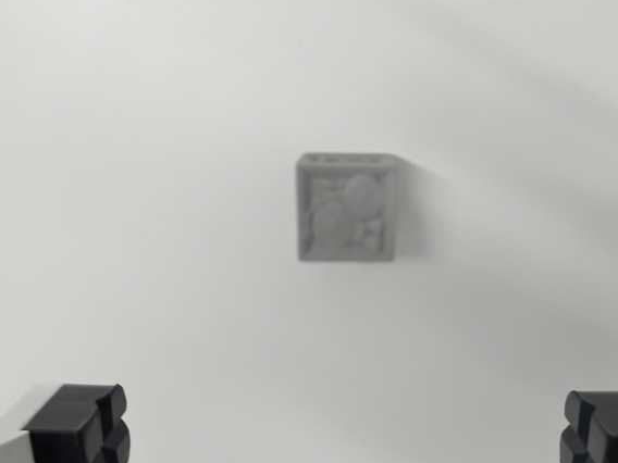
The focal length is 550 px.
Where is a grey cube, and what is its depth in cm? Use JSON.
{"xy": [346, 190], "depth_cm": 29.3}
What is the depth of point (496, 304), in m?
0.362
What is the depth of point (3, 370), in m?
0.372
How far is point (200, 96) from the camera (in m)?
0.326
